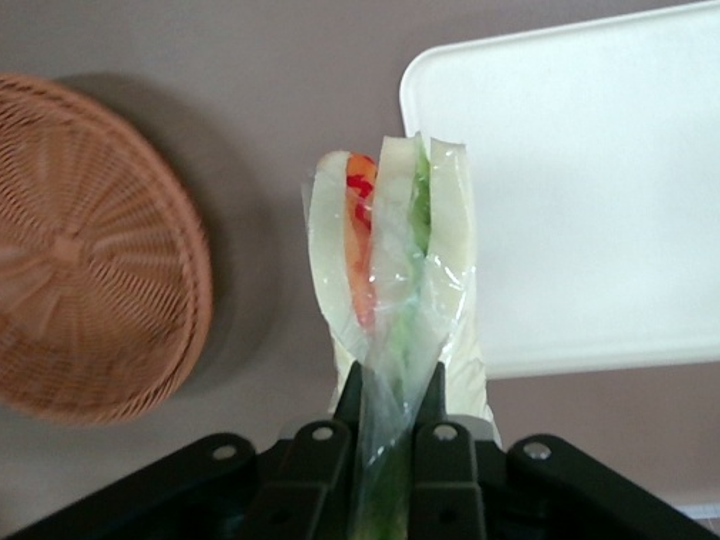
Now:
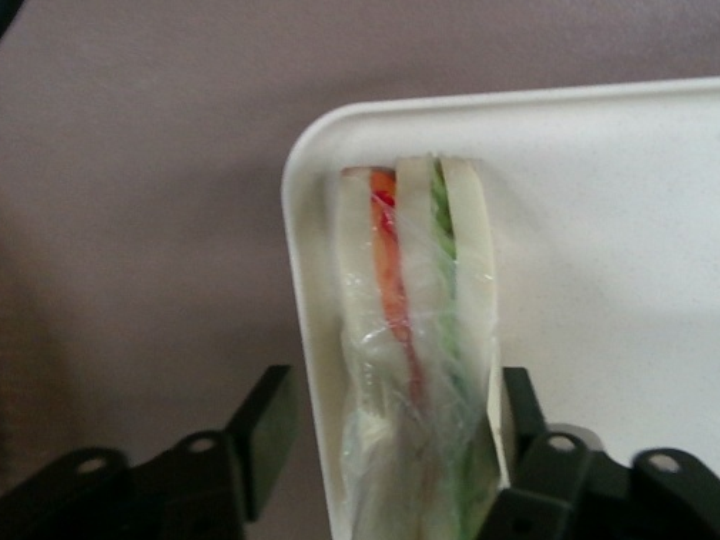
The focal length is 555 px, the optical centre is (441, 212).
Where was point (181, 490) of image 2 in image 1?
on the gripper
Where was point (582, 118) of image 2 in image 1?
[541, 45]
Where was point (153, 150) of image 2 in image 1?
[320, 84]
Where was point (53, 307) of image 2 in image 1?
[262, 180]
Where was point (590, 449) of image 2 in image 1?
on the gripper
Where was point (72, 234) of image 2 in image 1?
[273, 136]
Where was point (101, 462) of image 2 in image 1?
on the gripper
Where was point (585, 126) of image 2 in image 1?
[543, 48]
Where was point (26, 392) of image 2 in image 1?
[245, 234]
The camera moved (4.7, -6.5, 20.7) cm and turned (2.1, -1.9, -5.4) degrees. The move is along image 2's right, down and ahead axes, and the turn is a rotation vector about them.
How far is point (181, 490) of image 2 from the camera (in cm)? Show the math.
Match in image 1: it moves with the camera, so can't triangulate
Depth by eye ≈ 9.8 cm
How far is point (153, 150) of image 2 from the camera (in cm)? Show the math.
Match in image 1: (320, 84)
Lens distortion: small
Corrected for the turn = (320, 84) rotated by (-2.1, 1.9, 5.4) degrees = (351, 96)
Parallax in x = 351 - 153 = 198 px
Pixels from centre = 351 - 441 = -90 px
Depth = (focal length × move right - pixels from centre × move ahead) / parallax = (555 × 4.7 - (-90) × 20.7) / 198 = (2608.5 - (-1863)) / 198 = 4471.5 / 198 = 22.6 cm
